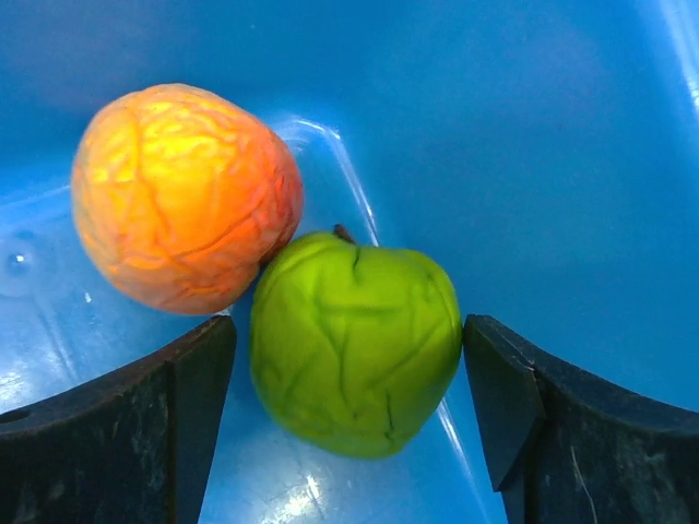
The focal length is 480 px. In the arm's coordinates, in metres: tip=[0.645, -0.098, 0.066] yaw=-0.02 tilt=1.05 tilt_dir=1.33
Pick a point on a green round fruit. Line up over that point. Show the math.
Green round fruit: pixel (356, 316)
Spot straight below the gripper: (349, 323)
Gap right in the image ≈ -0.008 m
Gap up in the image ≈ 0.002 m
Image right, in the arm's axes = (cos(yaw), sin(yaw)) = (cos(-0.02), sin(-0.02)) = (1.000, -0.020)
Image up, in the arm's axes = (-sin(yaw), cos(yaw)) = (0.020, 1.000)
Move = gap right × image right + gap up × image up = -0.008 × (1.000, -0.020) + 0.002 × (0.020, 1.000) = (-0.008, 0.002) m
New position = tip + move = (0.645, -0.098) + (-0.008, 0.002) = (0.637, -0.096) m
Distance to move = √((-0.008)² + 0.002²) = 0.008 m
Lined up before the move (within 0.02 m)? 0.008 < 0.02, so yes
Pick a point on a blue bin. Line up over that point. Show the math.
Blue bin: pixel (517, 135)
Spot straight below the gripper: (349, 323)
Gap right in the image ≈ 0.031 m
Gap up in the image ≈ 0.049 m
Image right, in the arm's axes = (cos(yaw), sin(yaw)) = (cos(-0.02), sin(-0.02)) = (1.000, -0.020)
Image up, in the arm's axes = (-sin(yaw), cos(yaw)) = (0.020, 1.000)
Move = gap right × image right + gap up × image up = 0.031 × (1.000, -0.020) + 0.049 × (0.020, 1.000) = (0.032, 0.048) m
New position = tip + move = (0.645, -0.098) + (0.032, 0.048) = (0.677, -0.050) m
Distance to move = √(0.032² + 0.048²) = 0.058 m
Lined up before the move (within 0.02 m)? 0.058 ≥ 0.02, so no
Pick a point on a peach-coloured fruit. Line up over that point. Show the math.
Peach-coloured fruit: pixel (189, 188)
Spot straight below the gripper: (349, 323)
Gap right in the image ≈ -0.049 m
Gap up in the image ≈ 0.033 m
Image right, in the arm's axes = (cos(yaw), sin(yaw)) = (cos(-0.02), sin(-0.02)) = (1.000, -0.020)
Image up, in the arm's axes = (-sin(yaw), cos(yaw)) = (0.020, 1.000)
Move = gap right × image right + gap up × image up = -0.049 × (1.000, -0.020) + 0.033 × (0.020, 1.000) = (-0.048, 0.034) m
New position = tip + move = (0.645, -0.098) + (-0.048, 0.034) = (0.597, -0.064) m
Distance to move = √((-0.048)² + 0.034²) = 0.059 m
Lined up before the move (within 0.02 m)? 0.059 ≥ 0.02, so no
